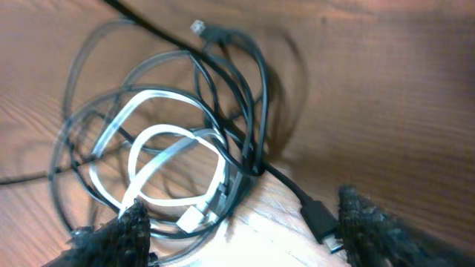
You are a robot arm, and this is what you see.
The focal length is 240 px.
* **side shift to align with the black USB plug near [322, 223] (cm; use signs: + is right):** 4.5
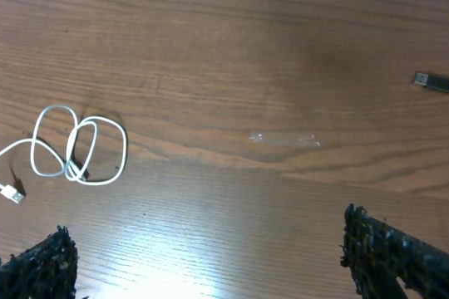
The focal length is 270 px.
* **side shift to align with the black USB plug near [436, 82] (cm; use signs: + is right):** 27.2
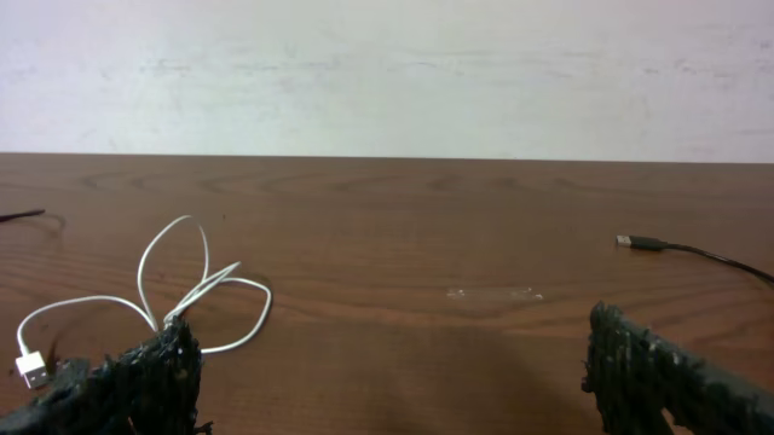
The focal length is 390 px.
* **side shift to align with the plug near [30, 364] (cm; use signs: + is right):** -25.6
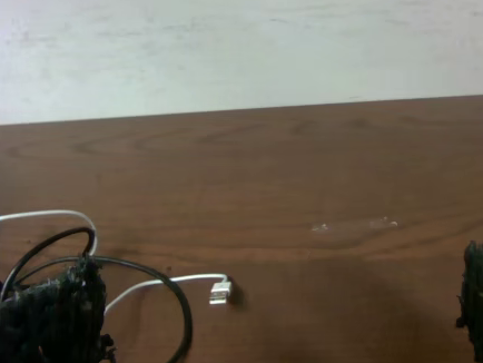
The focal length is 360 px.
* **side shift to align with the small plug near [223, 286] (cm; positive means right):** -4.5
